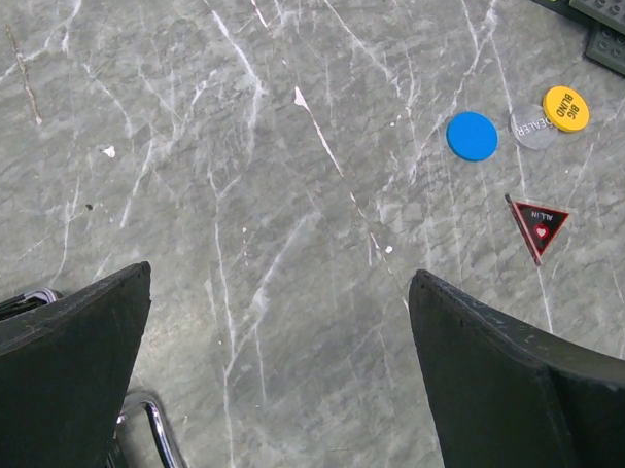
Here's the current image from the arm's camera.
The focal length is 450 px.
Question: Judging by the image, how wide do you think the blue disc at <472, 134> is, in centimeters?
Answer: approximately 5.0 centimeters

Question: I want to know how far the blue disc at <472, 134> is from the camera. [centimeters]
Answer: approximately 42.7 centimeters

